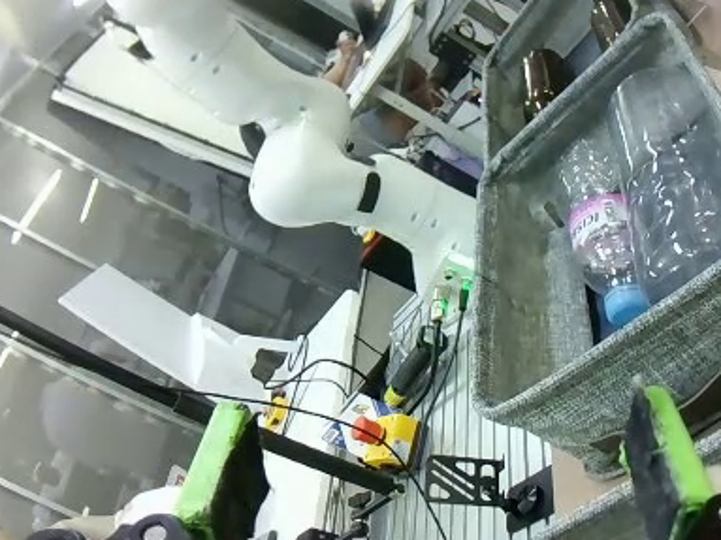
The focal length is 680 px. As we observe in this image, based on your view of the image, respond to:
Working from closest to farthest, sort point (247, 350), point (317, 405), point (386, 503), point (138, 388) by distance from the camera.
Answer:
point (138, 388) → point (386, 503) → point (317, 405) → point (247, 350)

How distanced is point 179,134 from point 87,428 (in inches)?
80.51

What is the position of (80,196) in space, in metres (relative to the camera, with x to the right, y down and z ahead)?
(-1.730, -0.429, 3.970)

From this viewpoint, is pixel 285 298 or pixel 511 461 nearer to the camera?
pixel 511 461

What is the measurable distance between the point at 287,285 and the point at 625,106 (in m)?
4.103

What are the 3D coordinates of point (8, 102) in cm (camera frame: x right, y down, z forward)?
(-229.0, -103.6, 394.1)

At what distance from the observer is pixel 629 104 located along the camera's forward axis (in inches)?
19.52

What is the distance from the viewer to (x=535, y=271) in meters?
0.547

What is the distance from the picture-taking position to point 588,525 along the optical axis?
328 millimetres

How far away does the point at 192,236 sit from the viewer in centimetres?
431.0

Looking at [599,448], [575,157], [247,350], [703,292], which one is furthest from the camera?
[247,350]

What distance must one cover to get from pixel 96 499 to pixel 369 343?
2.587 meters

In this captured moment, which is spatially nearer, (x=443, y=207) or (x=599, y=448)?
(x=599, y=448)

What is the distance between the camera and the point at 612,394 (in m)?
0.356

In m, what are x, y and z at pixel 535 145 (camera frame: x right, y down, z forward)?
(0.154, -0.109, 0.584)

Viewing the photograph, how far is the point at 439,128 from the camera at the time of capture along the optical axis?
2.602 metres

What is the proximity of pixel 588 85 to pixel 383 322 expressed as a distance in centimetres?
89.0

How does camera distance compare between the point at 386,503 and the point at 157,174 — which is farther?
the point at 157,174

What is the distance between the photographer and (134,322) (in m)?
1.199

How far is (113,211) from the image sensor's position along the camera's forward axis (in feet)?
13.326

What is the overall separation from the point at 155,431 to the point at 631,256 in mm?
3506

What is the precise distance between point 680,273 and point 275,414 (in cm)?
98.5

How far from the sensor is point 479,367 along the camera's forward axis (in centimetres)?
43.6
